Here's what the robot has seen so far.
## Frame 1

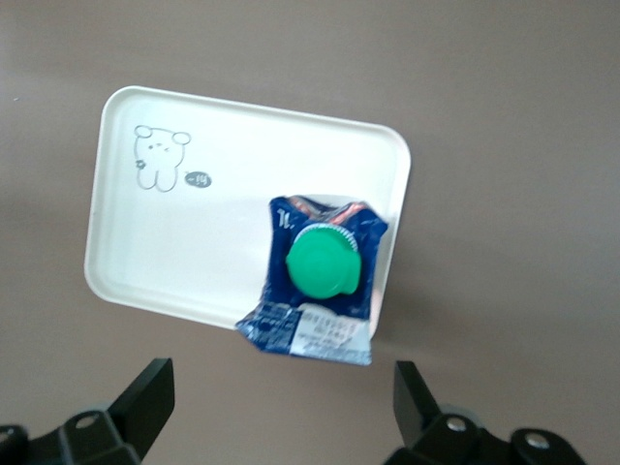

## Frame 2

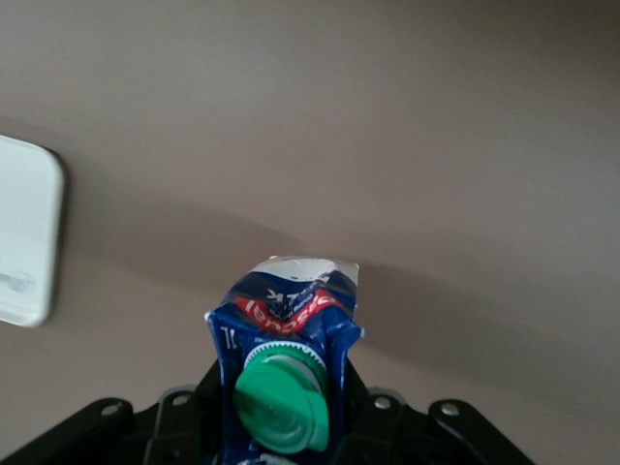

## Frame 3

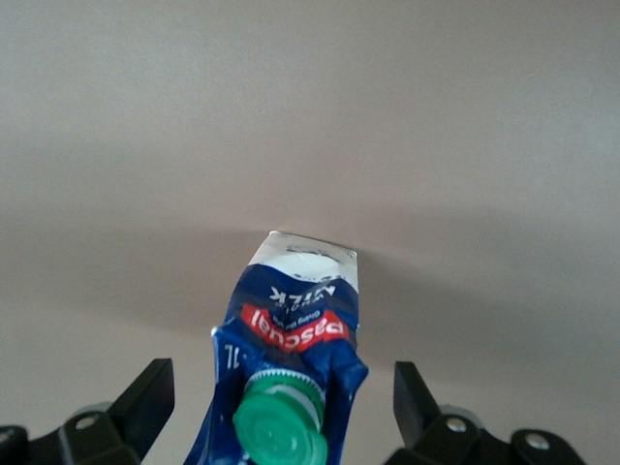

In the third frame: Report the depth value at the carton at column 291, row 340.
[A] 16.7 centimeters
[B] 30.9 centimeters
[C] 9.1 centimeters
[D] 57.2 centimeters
A
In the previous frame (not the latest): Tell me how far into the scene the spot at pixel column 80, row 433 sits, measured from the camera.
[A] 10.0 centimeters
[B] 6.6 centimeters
A
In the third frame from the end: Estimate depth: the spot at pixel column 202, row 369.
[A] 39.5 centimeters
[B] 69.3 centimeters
A
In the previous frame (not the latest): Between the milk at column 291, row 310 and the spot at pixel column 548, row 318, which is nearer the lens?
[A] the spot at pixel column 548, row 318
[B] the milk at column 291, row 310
B
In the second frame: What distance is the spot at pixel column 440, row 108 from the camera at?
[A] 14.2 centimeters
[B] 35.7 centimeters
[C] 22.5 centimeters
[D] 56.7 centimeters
B
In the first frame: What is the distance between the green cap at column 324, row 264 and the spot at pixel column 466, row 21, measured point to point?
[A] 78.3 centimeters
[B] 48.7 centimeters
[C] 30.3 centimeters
C
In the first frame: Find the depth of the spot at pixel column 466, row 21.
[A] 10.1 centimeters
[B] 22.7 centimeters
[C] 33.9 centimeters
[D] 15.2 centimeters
C
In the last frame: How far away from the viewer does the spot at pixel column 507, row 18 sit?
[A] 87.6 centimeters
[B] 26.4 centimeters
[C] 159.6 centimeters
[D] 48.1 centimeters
B
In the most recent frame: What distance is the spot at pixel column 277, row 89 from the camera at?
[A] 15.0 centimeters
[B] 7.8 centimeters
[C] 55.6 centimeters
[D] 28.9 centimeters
D
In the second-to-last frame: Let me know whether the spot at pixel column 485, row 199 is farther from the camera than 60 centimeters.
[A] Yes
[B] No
B
